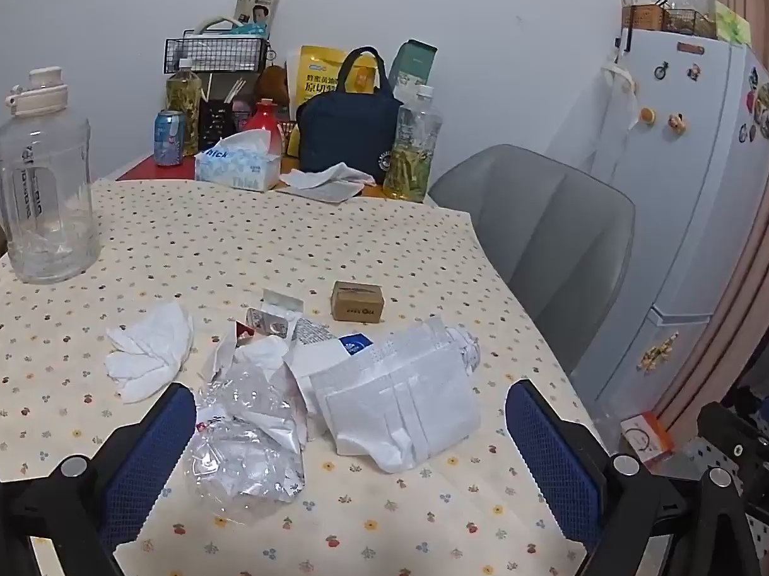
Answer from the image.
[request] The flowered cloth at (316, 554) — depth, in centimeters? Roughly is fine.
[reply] 18 cm
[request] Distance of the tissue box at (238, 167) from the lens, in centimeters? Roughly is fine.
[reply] 62 cm
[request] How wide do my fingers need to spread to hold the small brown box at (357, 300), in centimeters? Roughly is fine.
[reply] 5 cm
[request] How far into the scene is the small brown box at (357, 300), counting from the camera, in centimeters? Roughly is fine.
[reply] 37 cm
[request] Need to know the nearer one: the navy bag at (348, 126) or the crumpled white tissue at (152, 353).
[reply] the crumpled white tissue
